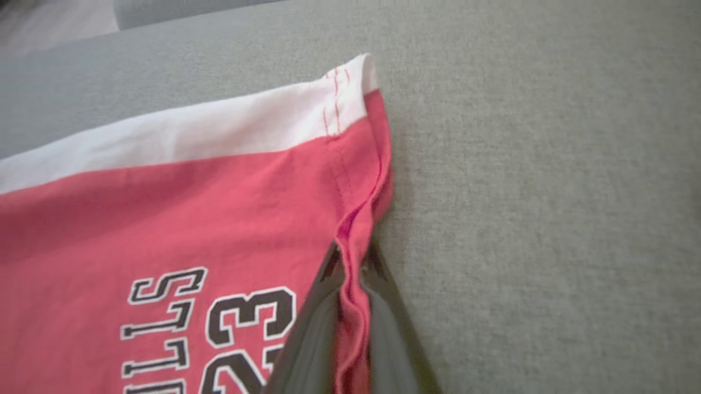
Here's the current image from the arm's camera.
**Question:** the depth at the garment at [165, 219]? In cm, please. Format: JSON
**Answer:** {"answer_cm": 11.0}

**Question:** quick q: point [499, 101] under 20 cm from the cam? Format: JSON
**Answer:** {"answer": true}

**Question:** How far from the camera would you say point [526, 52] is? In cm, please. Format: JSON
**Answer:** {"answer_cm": 13.5}

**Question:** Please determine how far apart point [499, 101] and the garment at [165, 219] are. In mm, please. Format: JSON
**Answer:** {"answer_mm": 155}

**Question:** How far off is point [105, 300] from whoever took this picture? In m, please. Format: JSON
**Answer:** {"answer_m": 0.099}

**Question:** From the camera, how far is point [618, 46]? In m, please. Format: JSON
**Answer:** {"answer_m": 0.132}

